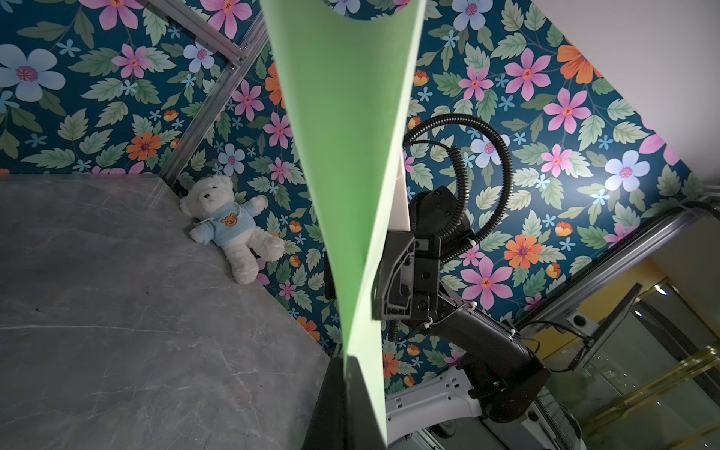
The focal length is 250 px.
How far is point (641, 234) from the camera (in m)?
0.591
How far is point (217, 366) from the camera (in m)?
0.499
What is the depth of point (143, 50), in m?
0.496
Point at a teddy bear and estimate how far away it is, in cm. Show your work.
Pixel: (226, 225)
Opposite edges: (194, 184), (274, 261)
Span in the image = sqrt((274 - 194)**2 + (261 - 184)**2) = 111 px
True span ~ 30.0 cm
Depth = focal length * true span / span in the image = 250 * 30.0 / 111 = 67.6 cm
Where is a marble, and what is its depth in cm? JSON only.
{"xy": [151, 355], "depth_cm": 42.8}
